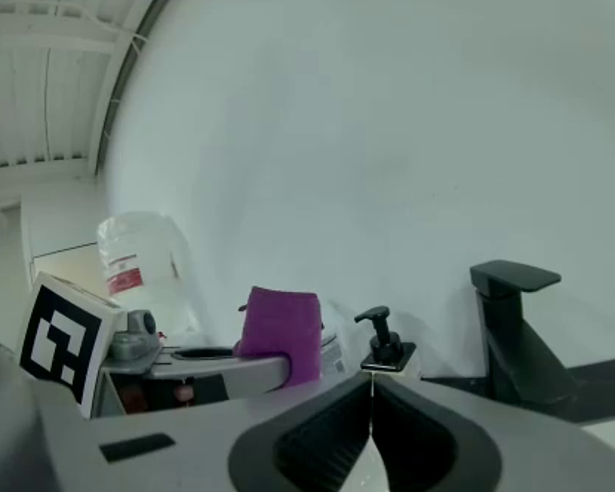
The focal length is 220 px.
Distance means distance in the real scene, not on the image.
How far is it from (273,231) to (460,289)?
358 mm

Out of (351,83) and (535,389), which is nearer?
(535,389)

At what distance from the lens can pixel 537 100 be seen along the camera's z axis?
154 millimetres

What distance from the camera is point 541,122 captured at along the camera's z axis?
0.16 metres

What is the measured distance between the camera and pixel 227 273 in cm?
60.5

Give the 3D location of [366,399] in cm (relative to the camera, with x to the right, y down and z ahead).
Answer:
(2.4, 7.0, 8.7)

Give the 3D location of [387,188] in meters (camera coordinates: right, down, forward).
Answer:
(0.111, -0.084, 0.303)

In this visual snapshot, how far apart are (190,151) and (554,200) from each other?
0.85 metres

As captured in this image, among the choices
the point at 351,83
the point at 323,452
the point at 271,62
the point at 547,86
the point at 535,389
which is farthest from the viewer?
the point at 271,62

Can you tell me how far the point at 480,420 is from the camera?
0.04 meters

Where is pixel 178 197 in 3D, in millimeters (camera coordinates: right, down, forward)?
(-444, -164, 756)

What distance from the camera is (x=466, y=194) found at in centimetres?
23.4

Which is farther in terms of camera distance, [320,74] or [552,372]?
[320,74]

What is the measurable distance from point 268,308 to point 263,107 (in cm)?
43.4

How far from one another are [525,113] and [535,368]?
28.7cm

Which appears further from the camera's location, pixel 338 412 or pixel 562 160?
pixel 562 160

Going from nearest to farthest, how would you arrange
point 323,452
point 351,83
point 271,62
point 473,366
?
point 323,452, point 473,366, point 351,83, point 271,62

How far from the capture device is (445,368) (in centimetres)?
27.5

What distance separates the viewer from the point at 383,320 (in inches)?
11.78

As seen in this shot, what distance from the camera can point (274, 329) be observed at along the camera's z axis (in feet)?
0.57

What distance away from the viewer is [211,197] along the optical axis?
0.61 meters

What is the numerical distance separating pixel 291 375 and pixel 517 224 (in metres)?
0.30

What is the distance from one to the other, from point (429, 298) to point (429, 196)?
0.15 meters
